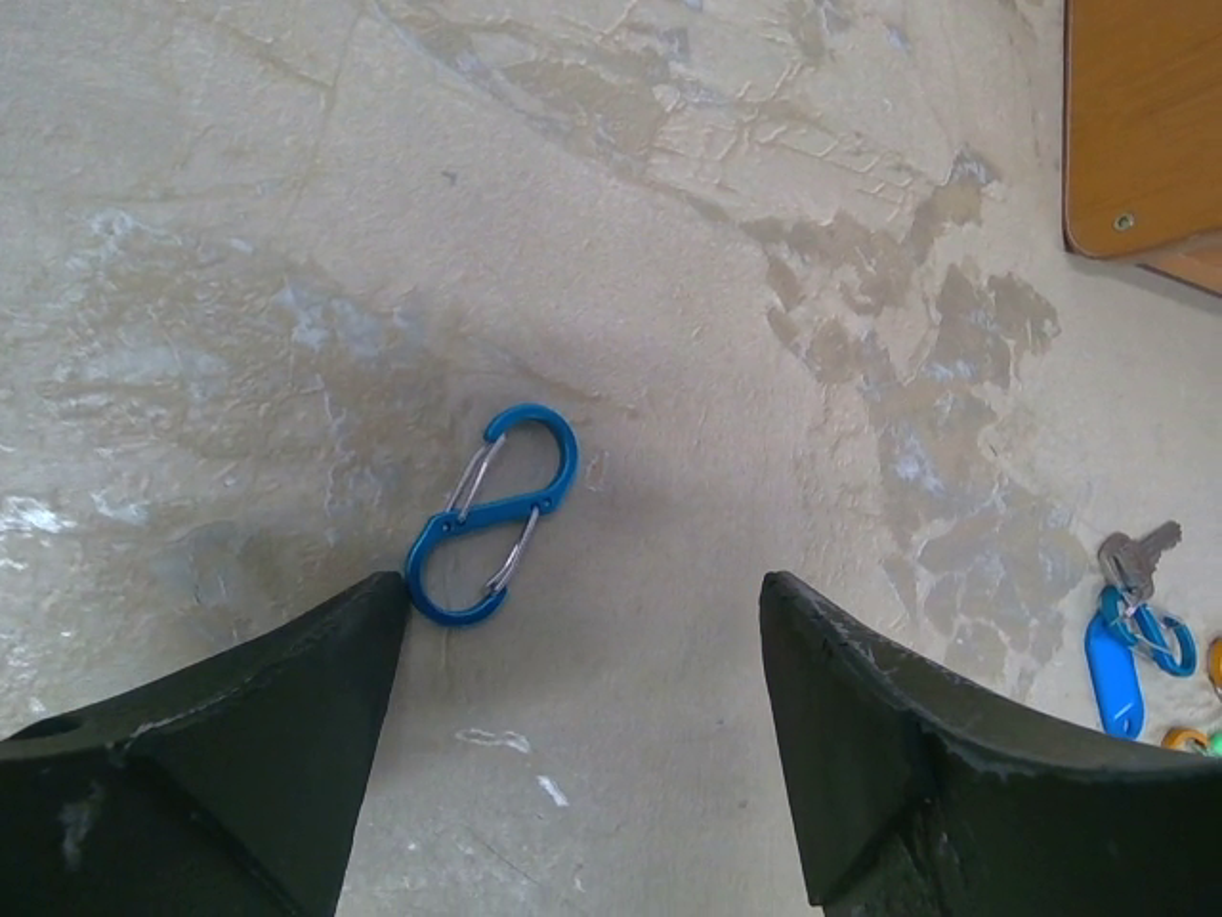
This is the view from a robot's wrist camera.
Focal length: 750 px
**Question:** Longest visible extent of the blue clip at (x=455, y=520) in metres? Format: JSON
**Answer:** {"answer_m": 0.05}

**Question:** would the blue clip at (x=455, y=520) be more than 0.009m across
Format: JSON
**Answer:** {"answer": true}

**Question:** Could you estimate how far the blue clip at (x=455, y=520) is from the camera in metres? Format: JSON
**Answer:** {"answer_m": 0.16}

